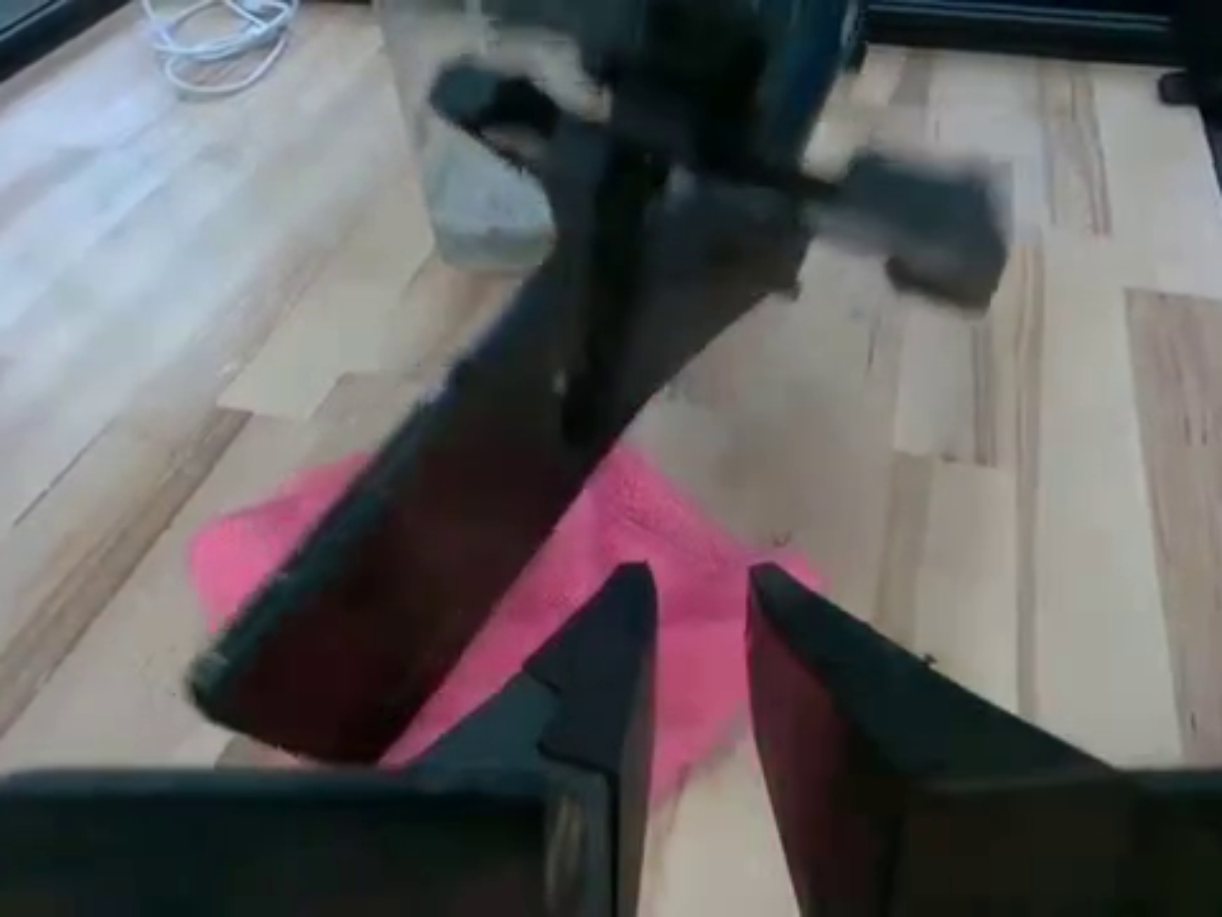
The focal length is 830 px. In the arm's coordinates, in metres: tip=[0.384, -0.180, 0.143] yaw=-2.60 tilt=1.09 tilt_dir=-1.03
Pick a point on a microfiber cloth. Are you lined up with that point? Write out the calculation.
Microfiber cloth: at (632, 520)
Going straight down, the gripper lands at: (675, 900)
Gap right in the image ≈ -0.011 m
Gap up in the image ≈ 0.120 m
Image right, in the arm's axes = (cos(yaw), sin(yaw)) = (cos(-2.60), sin(-2.60)) = (-0.857, -0.516)
Image up, in the arm's axes = (-sin(yaw), cos(yaw)) = (0.516, -0.857)
Move = gap right * image right + gap up * image up = -0.011 * (-0.857, -0.516) + 0.120 * (0.516, -0.857) = (0.071, -0.097) m
Goal = tip + move = (0.384, -0.180) + (0.071, -0.097) = (0.455, -0.277) m
Distance to move = sqrt(0.071^2 + (-0.097)^2) = 0.120 m
Lined up (within 0.02 m)? 0.120 >= 0.02, so no
